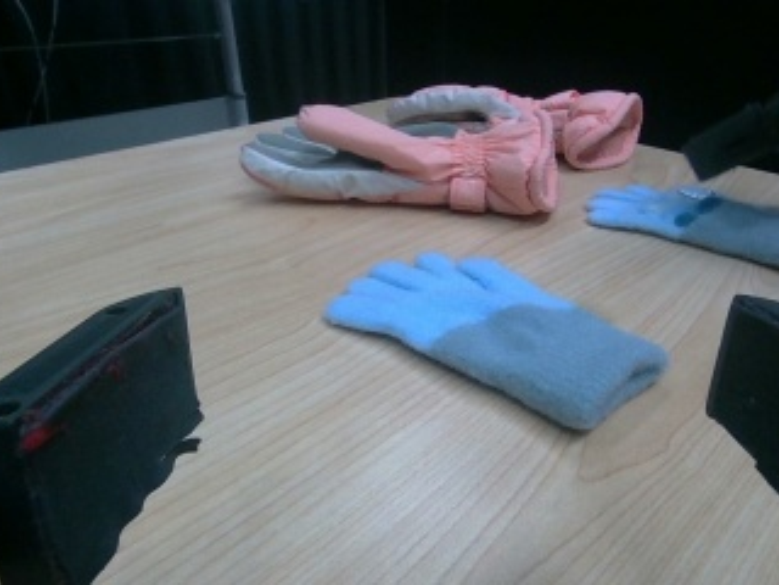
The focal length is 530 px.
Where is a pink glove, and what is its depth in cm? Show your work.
Pixel: (475, 169)
Edges: (242, 157), (553, 157)
Span in pixels = 553 - 242 = 311 px
True span ≈ 19.6 cm
Distance = focal length * true span / span in pixels = 530 * 19.6 / 311 = 33.4 cm
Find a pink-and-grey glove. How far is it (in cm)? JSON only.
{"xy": [597, 118], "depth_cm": 39.6}
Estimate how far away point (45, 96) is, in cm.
140.6
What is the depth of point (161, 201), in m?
0.362
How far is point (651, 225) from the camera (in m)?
0.312
